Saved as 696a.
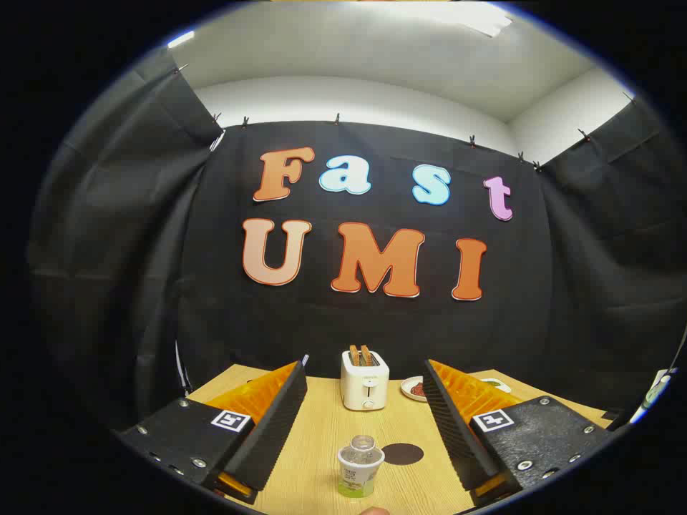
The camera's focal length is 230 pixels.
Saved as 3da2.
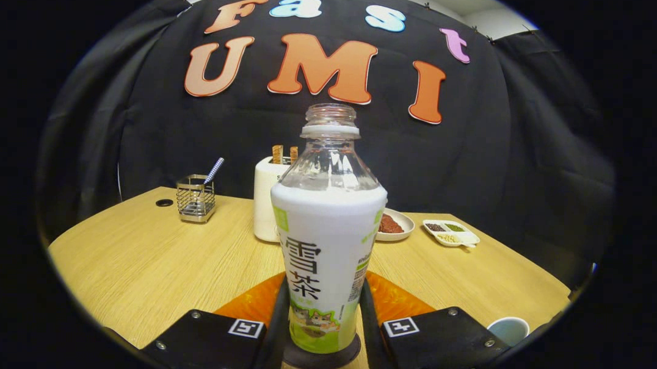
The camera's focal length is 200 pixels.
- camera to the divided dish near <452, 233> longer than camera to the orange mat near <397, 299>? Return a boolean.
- true
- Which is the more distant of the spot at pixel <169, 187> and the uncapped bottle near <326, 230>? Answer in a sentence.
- In this photo, of the spot at pixel <169, 187> and the uncapped bottle near <326, 230>, the more distant one is the spot at pixel <169, 187>.
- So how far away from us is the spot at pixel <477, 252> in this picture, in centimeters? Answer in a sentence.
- From the viewpoint of this photo, the spot at pixel <477, 252> is 35.7 centimeters away.
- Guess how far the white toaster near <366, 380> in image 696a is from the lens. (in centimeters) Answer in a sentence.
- The white toaster near <366, 380> in image 696a lies at roughly 51.2 centimeters from the camera.
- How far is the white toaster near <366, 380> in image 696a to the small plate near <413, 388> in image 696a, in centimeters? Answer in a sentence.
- The distance from the white toaster near <366, 380> in image 696a to the small plate near <413, 388> in image 696a is 25.5 centimeters.
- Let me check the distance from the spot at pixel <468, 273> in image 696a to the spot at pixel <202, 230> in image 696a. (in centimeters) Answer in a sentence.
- Going straight from the spot at pixel <468, 273> in image 696a to the spot at pixel <202, 230> in image 696a covers 119.9 centimeters.
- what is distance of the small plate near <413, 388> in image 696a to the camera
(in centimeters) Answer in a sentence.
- The range from the camera to the small plate near <413, 388> in image 696a is 63.6 centimeters.
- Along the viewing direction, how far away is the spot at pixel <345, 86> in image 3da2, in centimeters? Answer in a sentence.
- The picture puts the spot at pixel <345, 86> in image 3da2 at a depth of 57.7 centimeters.
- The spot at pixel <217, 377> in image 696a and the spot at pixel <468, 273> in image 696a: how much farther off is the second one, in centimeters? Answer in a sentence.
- The difference in camera distance, the spot at pixel <468, 273> in image 696a minus the spot at pixel <217, 377> in image 696a, is 26.6 centimeters.
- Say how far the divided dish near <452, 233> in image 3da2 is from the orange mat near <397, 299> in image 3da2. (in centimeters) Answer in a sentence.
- The Euclidean distance from the divided dish near <452, 233> in image 3da2 to the orange mat near <397, 299> in image 3da2 measures 46.2 centimeters.
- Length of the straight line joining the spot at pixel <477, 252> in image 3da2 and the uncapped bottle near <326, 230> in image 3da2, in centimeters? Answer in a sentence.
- The real-world distance between the spot at pixel <477, 252> in image 3da2 and the uncapped bottle near <326, 230> in image 3da2 is approximately 48.4 centimeters.
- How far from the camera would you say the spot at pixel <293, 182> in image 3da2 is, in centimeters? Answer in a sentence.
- Seen from the camera, the spot at pixel <293, 182> in image 3da2 lies at a depth of 8.7 centimeters.
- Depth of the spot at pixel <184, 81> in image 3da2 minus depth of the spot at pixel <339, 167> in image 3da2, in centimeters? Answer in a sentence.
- The depth of the spot at pixel <184, 81> in image 3da2 exceeds that of the spot at pixel <339, 167> in image 3da2 by 43.4 centimeters.
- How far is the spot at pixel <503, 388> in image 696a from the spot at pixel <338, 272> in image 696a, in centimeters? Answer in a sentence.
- In the real scene, the spot at pixel <503, 388> in image 696a and the spot at pixel <338, 272> in image 696a are separated by 80.6 centimeters, point to point.
